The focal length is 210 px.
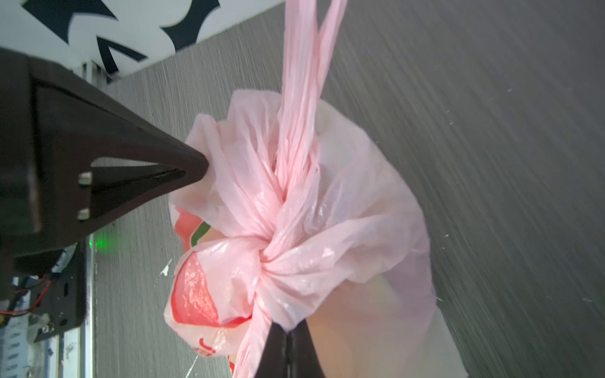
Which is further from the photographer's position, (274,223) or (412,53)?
(412,53)

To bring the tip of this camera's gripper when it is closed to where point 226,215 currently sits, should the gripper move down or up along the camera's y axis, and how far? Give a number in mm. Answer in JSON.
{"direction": "up", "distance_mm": 38}

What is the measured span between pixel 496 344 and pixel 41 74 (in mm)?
334

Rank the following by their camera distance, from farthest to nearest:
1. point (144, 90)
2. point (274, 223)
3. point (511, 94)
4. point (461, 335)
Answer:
1. point (144, 90)
2. point (511, 94)
3. point (461, 335)
4. point (274, 223)

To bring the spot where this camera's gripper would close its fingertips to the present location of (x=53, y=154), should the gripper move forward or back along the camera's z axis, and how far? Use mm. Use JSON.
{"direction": "back", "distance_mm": 21}

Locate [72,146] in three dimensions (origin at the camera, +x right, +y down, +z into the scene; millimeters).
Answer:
(-78, -15, 76)

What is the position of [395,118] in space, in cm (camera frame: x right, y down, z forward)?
(13.0, -8.2, 25.7)

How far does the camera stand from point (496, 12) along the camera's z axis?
268 mm

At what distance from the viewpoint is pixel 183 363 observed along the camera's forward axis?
0.23 m

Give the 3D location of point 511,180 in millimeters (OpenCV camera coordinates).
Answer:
(229, -10, 217)

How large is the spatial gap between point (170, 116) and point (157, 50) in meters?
0.19

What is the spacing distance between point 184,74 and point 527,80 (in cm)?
45.3

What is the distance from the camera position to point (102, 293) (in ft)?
0.89

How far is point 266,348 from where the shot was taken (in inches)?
2.61

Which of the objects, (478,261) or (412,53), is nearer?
(478,261)

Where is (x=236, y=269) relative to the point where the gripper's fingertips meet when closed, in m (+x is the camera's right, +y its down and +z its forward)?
(-0.023, -0.017, 0.002)

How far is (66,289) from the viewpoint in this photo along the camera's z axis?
26.9cm

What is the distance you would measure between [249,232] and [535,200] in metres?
0.28

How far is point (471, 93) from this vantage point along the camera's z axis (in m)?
0.25

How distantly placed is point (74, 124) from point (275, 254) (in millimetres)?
87

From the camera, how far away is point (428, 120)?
0.816 ft

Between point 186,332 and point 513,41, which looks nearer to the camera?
point 186,332

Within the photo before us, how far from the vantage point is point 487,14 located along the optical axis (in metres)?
0.27

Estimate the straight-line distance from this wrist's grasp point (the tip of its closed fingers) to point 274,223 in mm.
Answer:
37

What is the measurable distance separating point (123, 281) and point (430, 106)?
0.43m

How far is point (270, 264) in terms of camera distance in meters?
0.09

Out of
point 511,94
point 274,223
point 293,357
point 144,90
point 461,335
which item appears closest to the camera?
point 293,357
